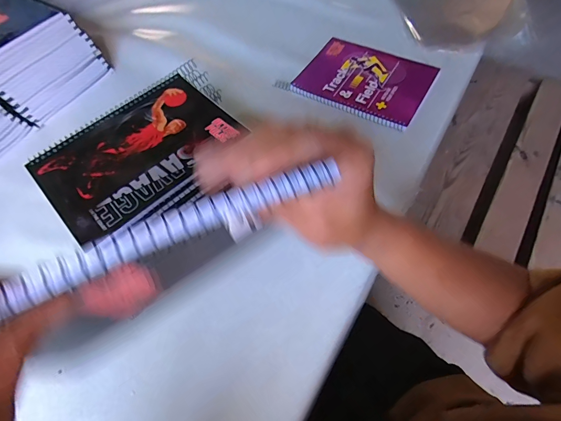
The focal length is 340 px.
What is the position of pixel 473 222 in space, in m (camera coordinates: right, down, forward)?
(0.626, 0.040, 1.069)

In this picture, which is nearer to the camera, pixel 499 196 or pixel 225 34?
pixel 225 34

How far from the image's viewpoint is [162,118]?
0.399m

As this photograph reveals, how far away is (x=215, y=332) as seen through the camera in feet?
1.218

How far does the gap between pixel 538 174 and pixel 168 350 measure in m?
1.263

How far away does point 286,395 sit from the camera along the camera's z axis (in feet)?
1.125

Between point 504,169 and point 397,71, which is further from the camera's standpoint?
point 504,169

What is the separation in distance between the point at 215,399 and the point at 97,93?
1.716 feet

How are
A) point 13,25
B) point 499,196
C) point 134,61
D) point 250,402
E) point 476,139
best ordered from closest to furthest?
point 250,402
point 13,25
point 134,61
point 499,196
point 476,139

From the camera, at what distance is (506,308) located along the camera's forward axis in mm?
267

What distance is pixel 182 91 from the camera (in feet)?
1.373

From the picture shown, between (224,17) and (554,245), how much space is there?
107.5cm

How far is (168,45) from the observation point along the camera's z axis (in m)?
0.641

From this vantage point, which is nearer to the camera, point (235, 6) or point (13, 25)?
point (13, 25)

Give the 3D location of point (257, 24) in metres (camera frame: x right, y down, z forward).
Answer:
(-0.040, -0.345, 0.642)

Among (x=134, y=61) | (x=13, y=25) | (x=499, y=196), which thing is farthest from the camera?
(x=499, y=196)

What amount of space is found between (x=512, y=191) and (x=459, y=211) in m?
0.187

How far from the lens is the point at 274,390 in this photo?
34.6 centimetres

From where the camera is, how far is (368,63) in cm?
55.2

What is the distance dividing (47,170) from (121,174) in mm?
82

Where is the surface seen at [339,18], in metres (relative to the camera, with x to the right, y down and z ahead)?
(0.118, -0.377, 0.665)

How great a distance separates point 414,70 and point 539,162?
0.875 meters

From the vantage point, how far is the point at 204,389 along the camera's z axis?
13.57 inches
